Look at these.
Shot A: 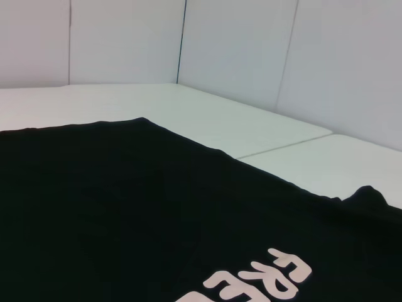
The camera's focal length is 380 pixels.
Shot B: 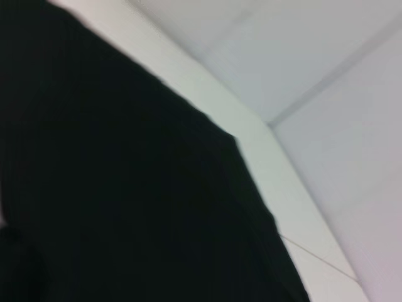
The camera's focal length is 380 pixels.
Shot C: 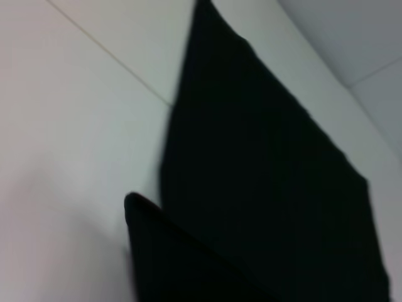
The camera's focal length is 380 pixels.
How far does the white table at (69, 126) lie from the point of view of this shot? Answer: The range from the camera to the white table at (69, 126) is 0.274 m.
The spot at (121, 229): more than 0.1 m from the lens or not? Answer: Yes.
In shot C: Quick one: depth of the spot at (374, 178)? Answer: The depth of the spot at (374, 178) is 0.887 m.
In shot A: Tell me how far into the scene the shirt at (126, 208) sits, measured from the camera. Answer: The range from the camera to the shirt at (126, 208) is 0.435 m.
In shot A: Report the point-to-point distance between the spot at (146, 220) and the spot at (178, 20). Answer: Between the spot at (146, 220) and the spot at (178, 20), the distance is 0.956 m.
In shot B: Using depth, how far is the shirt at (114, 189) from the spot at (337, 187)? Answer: The spot at (337, 187) lies at a distance from the shirt at (114, 189) of about 0.895 m.
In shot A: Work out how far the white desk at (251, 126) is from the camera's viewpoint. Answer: The distance between the lens and the white desk at (251, 126) is 0.896 m.
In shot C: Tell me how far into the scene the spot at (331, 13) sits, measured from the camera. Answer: The spot at (331, 13) lies at roughly 0.905 m from the camera.
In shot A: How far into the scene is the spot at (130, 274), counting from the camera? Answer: The spot at (130, 274) appears at a camera distance of 0.327 m.
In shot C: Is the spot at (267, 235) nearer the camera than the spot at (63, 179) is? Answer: No.
